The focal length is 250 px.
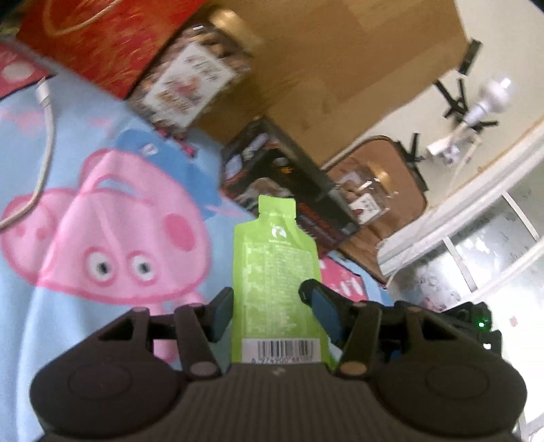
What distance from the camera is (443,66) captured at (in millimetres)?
344

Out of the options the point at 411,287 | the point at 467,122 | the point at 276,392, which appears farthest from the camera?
the point at 411,287

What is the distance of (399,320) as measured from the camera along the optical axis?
0.283 ft

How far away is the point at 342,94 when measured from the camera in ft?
1.283

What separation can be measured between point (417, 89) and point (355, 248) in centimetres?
39.2

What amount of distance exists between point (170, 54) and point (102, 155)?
0.128 m

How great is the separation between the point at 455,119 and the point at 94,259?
682 mm

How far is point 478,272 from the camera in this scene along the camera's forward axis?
55.4 centimetres

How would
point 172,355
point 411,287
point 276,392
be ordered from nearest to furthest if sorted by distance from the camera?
point 276,392
point 172,355
point 411,287

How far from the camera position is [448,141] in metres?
0.420

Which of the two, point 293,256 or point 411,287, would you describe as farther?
point 411,287

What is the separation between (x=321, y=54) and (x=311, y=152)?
199 mm

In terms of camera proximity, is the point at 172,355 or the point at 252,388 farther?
the point at 172,355

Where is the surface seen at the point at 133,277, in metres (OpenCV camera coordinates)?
(-0.088, 0.026, 0.134)

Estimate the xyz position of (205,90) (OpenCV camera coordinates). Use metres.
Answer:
(-0.078, -0.152, 0.229)

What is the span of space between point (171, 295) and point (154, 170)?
0.118m

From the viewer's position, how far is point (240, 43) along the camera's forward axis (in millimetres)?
211

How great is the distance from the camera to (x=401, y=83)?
37.5 centimetres

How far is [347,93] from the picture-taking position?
39.0 cm

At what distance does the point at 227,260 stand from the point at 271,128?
0.706 feet

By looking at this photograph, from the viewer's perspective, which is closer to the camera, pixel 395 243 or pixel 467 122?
pixel 467 122

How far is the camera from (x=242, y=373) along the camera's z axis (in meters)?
0.057

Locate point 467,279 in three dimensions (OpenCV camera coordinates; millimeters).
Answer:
(544, 133, 571)
